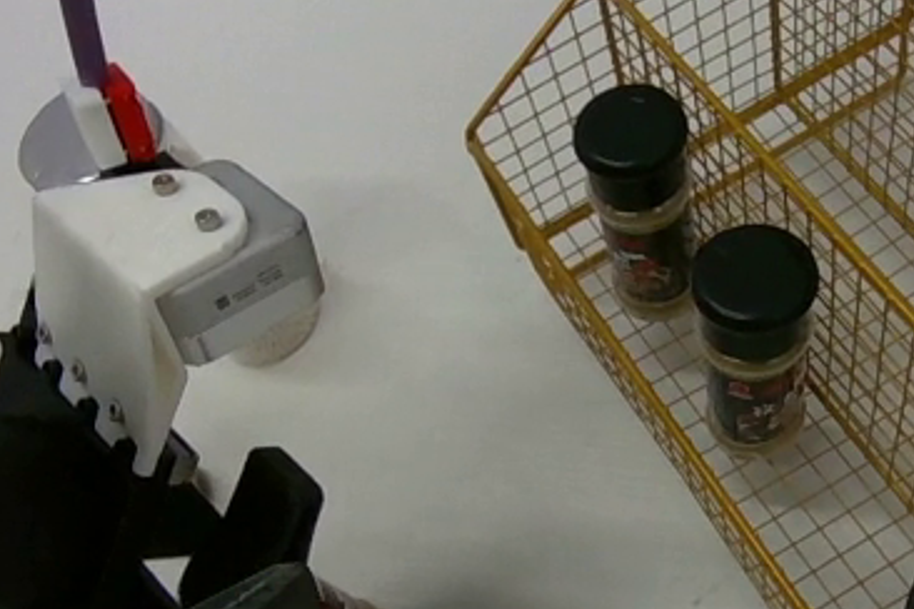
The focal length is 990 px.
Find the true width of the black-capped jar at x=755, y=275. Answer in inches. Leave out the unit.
1.3

